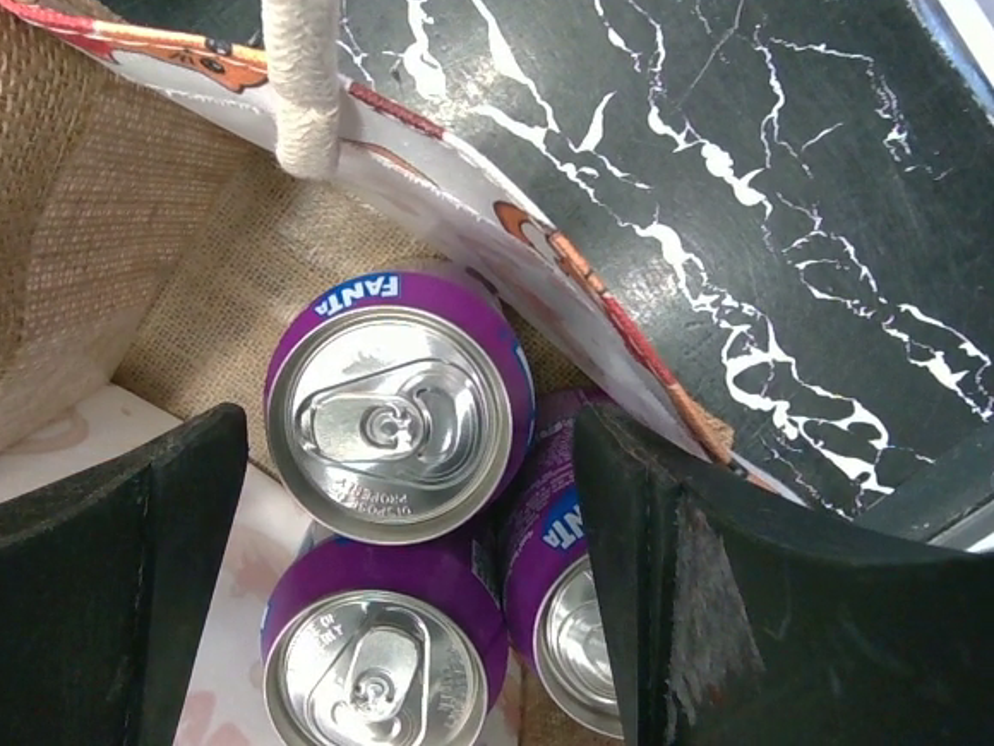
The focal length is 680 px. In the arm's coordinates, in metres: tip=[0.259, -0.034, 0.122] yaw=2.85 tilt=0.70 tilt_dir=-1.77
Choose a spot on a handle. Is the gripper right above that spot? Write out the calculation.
Handle: pixel (305, 43)
Where the gripper would land: (410, 416)
Gap right in the picture: about -0.008 m
Gap up in the picture: about 0.065 m
Picture right, in the arm's axes = (cos(yaw), sin(yaw)) = (cos(2.85), sin(2.85)) = (-0.958, 0.287)
Picture up, in the arm's axes = (-sin(yaw), cos(yaw)) = (-0.287, -0.958)
Move = gap right * picture right + gap up * picture up = -0.008 * (-0.958, 0.287) + 0.065 * (-0.287, -0.958) = (-0.011, -0.065) m
Target = tip + move = (0.259, -0.034) + (-0.011, -0.065) = (0.248, -0.099) m
Distance to move = sqrt((-0.011)^2 + (-0.065)^2) = 0.066 m
Lined up (within 0.02 m)? 0.066 >= 0.02, so no
